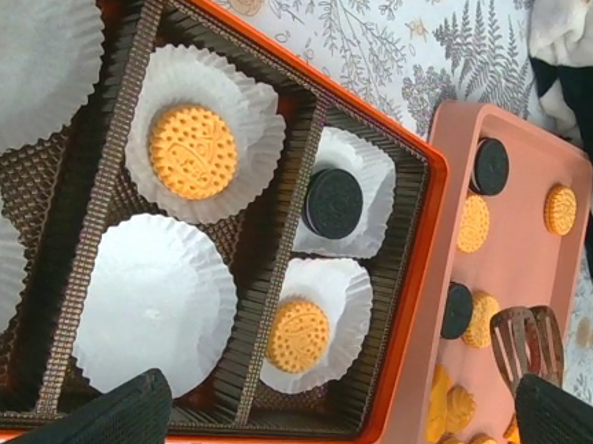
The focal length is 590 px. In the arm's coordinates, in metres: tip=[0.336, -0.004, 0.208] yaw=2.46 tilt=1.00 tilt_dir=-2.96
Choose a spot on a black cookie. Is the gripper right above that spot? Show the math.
Black cookie: pixel (330, 215)
Spot straight below the gripper: (92, 302)
Error right in the image ~ 0.166 m
Error up in the image ~ 0.035 m
Image right, in the arm's axes = (cos(yaw), sin(yaw)) = (cos(2.46), sin(2.46)) = (-0.777, 0.630)
Image up, in the arm's axes = (-sin(yaw), cos(yaw)) = (-0.630, -0.777)
Move = error right * image right + error up * image up = 0.166 * (-0.777, 0.630) + 0.035 * (-0.630, -0.777) = (-0.151, 0.077) m
Target = tip + move = (0.336, -0.004) + (-0.151, 0.077) = (0.185, 0.073) m
Length of the move = sqrt((-0.151)**2 + 0.077**2) = 0.169 m
Lined up (within 0.02 m)? 0.169 >= 0.02, so no
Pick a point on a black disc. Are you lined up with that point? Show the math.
Black disc: pixel (457, 315)
Spot straight below the gripper: (92, 302)
Error right in the image ~ 0.294 m
Error up in the image ~ -0.048 m
Image right, in the arm's axes = (cos(yaw), sin(yaw)) = (cos(2.46), sin(2.46)) = (-0.777, 0.630)
Image up, in the arm's axes = (-sin(yaw), cos(yaw)) = (-0.630, -0.777)
Move = error right * image right + error up * image up = 0.294 * (-0.777, 0.630) + (-0.048) * (-0.630, -0.777) = (-0.198, 0.223) m
Target = tip + move = (0.336, -0.004) + (-0.198, 0.223) = (0.138, 0.219) m
Length of the move = sqrt((-0.198)**2 + 0.223**2) = 0.298 m
Lined up (within 0.02 m)? 0.298 >= 0.02, so no
